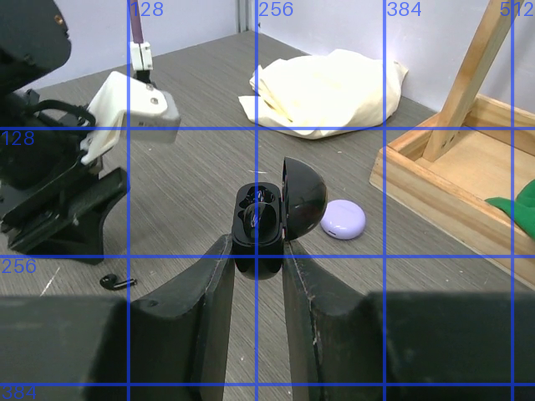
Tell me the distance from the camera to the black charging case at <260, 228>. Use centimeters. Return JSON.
{"answer_cm": 12.6}
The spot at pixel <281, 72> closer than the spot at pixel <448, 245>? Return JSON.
{"answer": false}
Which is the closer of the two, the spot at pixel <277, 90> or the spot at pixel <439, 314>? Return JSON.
{"answer": "spot at pixel <439, 314>"}
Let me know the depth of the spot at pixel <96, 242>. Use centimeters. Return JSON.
{"answer_cm": 28.7}
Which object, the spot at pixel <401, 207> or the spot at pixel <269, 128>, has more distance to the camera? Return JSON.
{"answer": "spot at pixel <269, 128>"}
